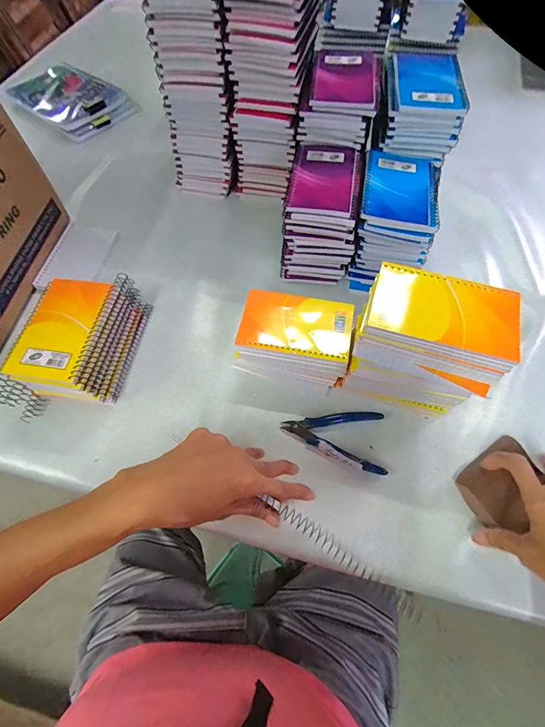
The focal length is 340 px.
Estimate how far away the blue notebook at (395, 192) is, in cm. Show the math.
Edges: (399, 156), (399, 229)
True size across the line of sight ≈ 9.3 cm
Size in pixels = 229 - 156 = 73 px
Depth = focal length × true size / size in pixels = 340 × 9.3 / 73 = 43.3 cm
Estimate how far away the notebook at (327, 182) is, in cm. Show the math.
Edges: (289, 182), (359, 182)
True size across the line of sight ≈ 9.2 cm
Size in pixels = 359 - 289 = 70 px
Depth = focal length × true size / size in pixels = 340 × 9.2 / 70 = 44.7 cm
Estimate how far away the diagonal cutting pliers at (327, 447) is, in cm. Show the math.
Edges: (285, 420), (381, 420)
True size across the line of sight ≈ 11.2 cm
Size in pixels = 381 - 285 = 96 px
Depth = focal length × true size / size in pixels = 340 × 11.2 / 96 = 39.7 cm
